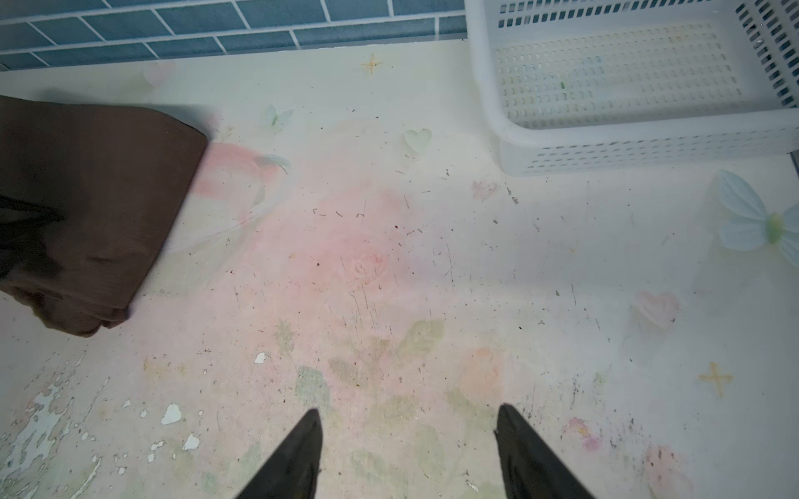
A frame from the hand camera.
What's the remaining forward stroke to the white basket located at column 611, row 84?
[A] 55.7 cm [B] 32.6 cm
[B]
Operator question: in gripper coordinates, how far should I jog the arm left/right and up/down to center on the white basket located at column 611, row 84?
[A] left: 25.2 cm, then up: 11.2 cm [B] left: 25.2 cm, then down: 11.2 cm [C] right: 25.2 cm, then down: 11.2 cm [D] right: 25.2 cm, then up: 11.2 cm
[D]
